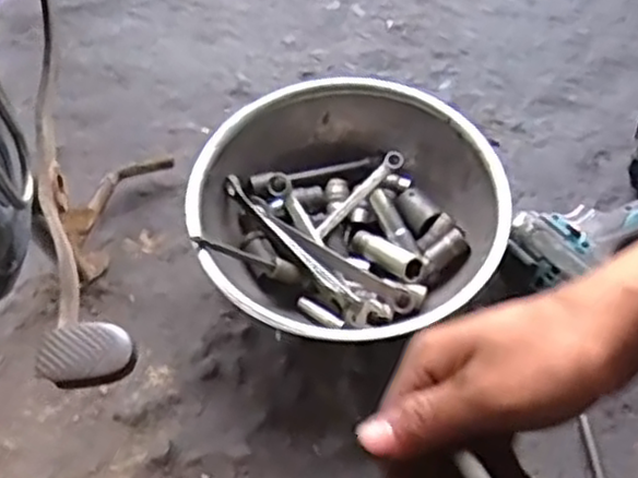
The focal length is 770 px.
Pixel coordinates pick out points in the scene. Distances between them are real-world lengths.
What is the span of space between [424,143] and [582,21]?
312mm

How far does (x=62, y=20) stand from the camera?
35.74 inches

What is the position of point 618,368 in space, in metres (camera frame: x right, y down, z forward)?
(0.123, 0.053, 0.312)

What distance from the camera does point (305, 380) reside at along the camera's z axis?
0.650 metres

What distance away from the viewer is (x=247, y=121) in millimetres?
704

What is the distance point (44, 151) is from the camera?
432 mm

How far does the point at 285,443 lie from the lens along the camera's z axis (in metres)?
0.618

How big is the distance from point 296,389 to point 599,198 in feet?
1.134

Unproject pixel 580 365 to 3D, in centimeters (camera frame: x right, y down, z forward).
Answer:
(10.5, 5.0, 30.6)

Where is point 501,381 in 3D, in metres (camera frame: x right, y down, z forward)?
(0.074, 0.057, 0.309)

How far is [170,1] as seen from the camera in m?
0.941

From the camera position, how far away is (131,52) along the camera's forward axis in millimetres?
887

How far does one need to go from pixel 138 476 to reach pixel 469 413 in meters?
0.372

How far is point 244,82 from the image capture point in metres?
0.855

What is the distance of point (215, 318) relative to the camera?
2.251 ft
